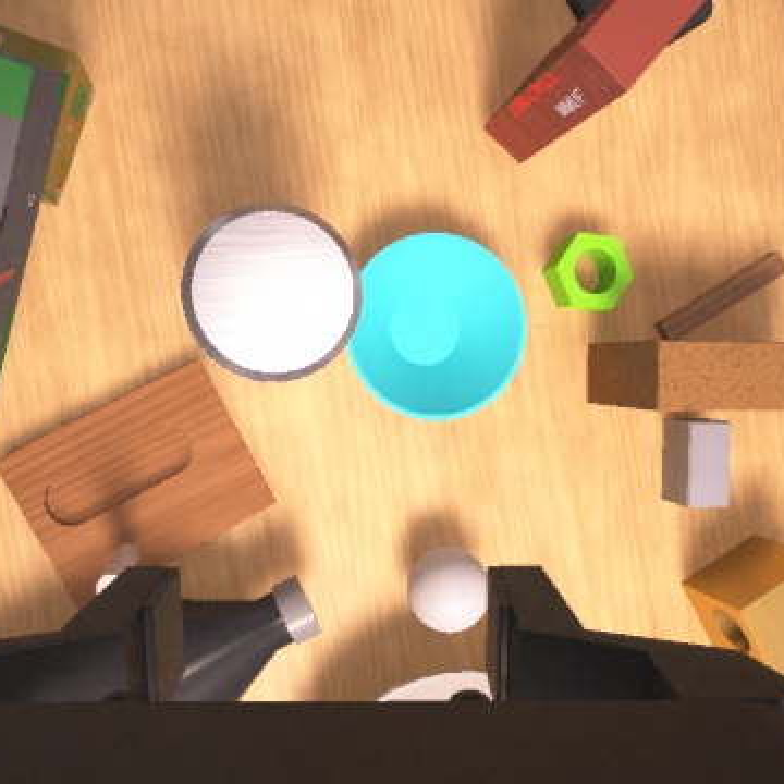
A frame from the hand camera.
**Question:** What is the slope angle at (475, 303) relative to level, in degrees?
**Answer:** about 45 degrees

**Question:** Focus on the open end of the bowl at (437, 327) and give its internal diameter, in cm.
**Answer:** about 8.8 cm

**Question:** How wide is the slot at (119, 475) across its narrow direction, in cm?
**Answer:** about 2.5 cm

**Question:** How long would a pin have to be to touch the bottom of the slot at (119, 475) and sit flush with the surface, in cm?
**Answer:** about 0.6 cm

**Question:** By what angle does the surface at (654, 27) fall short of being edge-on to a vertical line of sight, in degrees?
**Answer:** about 90 degrees

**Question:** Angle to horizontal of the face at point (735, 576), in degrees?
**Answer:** about 90 degrees

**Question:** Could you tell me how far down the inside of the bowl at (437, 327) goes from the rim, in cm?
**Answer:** about 2.6 cm

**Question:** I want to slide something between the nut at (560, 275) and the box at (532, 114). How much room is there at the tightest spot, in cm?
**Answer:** about 4.6 cm

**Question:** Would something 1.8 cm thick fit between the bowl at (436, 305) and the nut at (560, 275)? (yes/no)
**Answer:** yes

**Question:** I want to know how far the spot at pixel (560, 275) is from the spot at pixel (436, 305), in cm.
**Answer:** about 6.7 cm

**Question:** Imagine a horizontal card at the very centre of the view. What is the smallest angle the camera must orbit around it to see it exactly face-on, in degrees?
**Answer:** about 12 degrees

